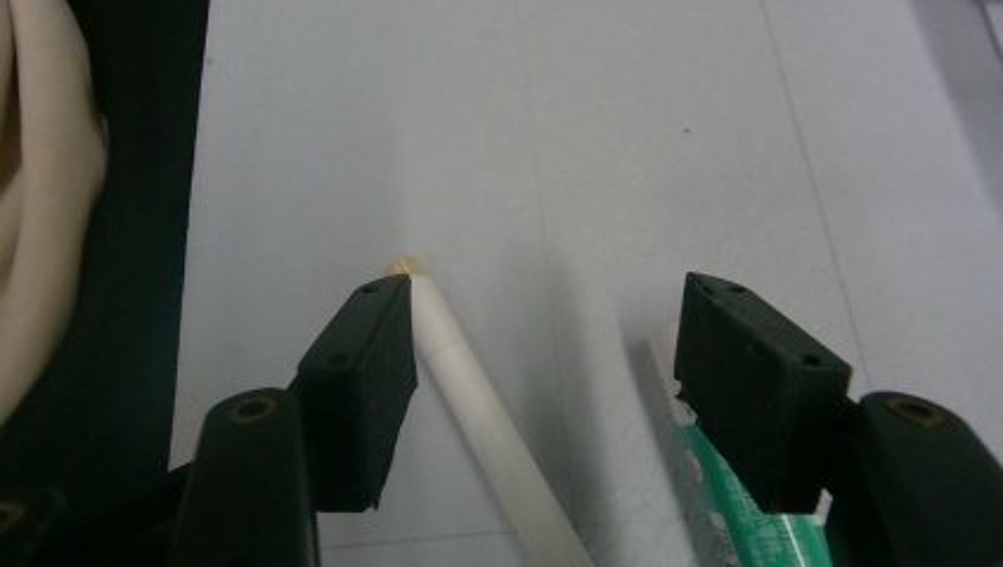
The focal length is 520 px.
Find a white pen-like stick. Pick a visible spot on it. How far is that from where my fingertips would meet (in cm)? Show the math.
Where the fingertips would meet: at (541, 312), depth ~ 11.2 cm
White pen-like stick: at (538, 518), depth ~ 13.0 cm
Forward = object depth - fingertip depth = 13.0 - 11.2 = 1.8 cm
Right of the fingertips ~ 0.1 cm
Down from the fingertips ~ 5.3 cm
Distance = sqrt(forward**2 + right**2 + down**2) = sqrt(1.8**2 + 0.1**2 + 5.3**2) = 5.6 cm
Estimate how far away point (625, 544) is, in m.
0.138
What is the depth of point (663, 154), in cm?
17.2
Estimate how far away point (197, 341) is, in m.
0.149
